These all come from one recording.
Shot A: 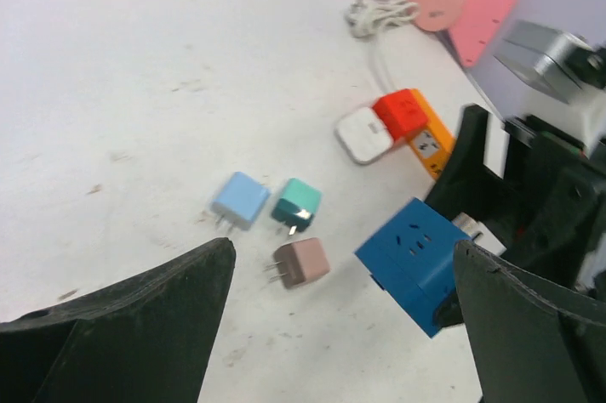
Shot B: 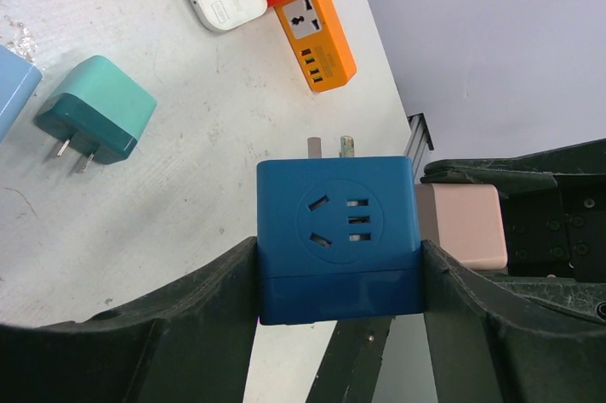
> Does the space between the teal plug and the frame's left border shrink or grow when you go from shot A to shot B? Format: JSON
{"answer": "shrink"}
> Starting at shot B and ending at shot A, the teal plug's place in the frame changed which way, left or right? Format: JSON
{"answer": "right"}
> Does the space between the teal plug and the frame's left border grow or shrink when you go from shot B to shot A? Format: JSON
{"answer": "grow"}
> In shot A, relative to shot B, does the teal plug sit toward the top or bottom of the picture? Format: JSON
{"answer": "bottom"}
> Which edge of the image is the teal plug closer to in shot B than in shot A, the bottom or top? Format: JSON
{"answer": "top"}
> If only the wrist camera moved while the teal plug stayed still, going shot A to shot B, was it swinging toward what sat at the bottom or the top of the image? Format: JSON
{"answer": "the bottom"}
